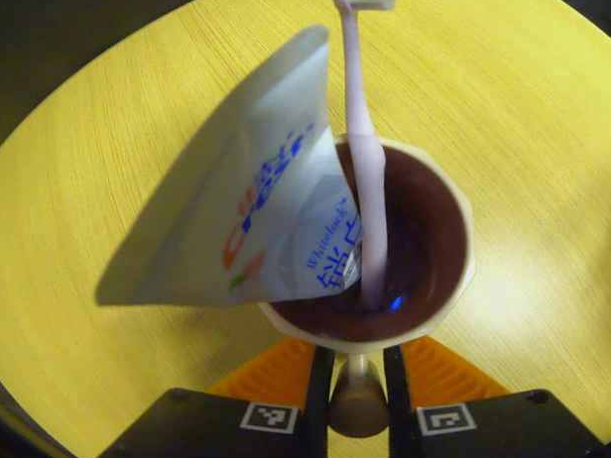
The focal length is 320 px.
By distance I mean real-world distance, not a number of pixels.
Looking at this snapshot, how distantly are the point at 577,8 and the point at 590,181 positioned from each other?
0.536 metres

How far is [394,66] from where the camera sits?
214 millimetres

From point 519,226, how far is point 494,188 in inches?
1.36

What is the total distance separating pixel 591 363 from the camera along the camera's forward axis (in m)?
0.142

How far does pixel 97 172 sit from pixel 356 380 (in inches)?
10.62

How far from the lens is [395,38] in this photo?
0.718 feet

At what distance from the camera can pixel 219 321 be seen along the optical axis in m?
0.201

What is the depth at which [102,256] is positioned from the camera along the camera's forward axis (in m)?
0.224

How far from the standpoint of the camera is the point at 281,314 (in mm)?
96

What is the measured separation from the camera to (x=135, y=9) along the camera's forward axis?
0.733 ft

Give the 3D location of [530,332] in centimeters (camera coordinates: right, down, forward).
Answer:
(14.3, 8.6, 16.4)

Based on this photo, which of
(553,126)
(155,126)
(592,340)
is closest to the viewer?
(592,340)

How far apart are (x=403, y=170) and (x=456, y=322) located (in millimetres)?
135

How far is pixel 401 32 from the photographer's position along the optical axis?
0.719ft

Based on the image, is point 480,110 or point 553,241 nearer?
point 553,241

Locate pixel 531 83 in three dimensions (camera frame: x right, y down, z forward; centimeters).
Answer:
(18.8, -13.6, 19.1)

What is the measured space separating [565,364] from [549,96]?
24.8 cm

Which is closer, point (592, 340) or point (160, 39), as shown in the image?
point (592, 340)

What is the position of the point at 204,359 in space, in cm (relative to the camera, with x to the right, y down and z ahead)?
(-7.3, 10.5, 19.9)

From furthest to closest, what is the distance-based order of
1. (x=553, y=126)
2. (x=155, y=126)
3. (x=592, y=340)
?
(x=155, y=126) > (x=553, y=126) > (x=592, y=340)

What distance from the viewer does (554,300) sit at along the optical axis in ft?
0.534

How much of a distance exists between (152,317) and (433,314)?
0.658 feet

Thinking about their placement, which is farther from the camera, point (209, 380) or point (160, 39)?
point (160, 39)
